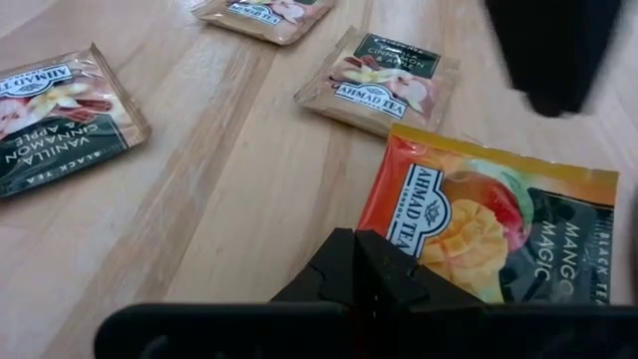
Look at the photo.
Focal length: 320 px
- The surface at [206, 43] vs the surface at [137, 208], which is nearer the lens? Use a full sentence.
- Between the surface at [206, 43] and the surface at [137, 208], the one closer to the camera is the surface at [137, 208].
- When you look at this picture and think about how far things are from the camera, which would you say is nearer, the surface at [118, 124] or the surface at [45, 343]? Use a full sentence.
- Measured from the camera, the closer of the surface at [118, 124] and the surface at [45, 343] is the surface at [45, 343].
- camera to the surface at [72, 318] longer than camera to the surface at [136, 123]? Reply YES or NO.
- NO
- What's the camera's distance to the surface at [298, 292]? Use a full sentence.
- The surface at [298, 292] lies at roughly 6.2 centimetres from the camera.
